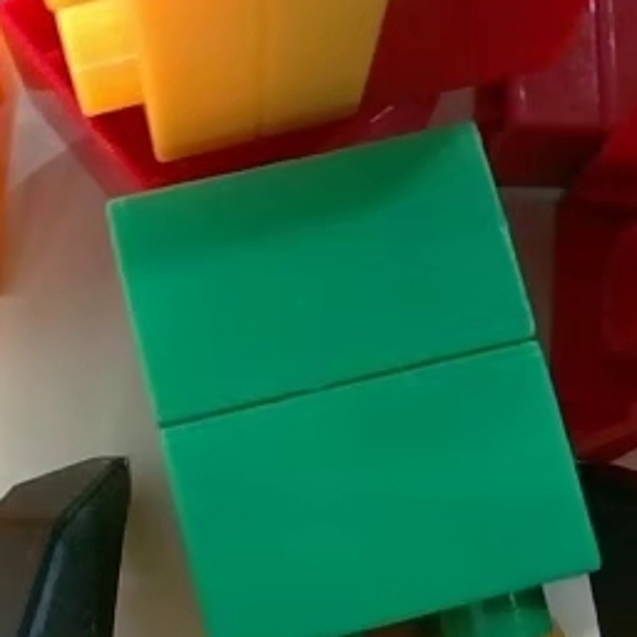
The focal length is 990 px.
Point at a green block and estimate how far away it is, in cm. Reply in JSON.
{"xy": [312, 274], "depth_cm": 8.5}
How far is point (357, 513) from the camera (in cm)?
8.3
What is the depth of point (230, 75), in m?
0.08
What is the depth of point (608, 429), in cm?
9.4
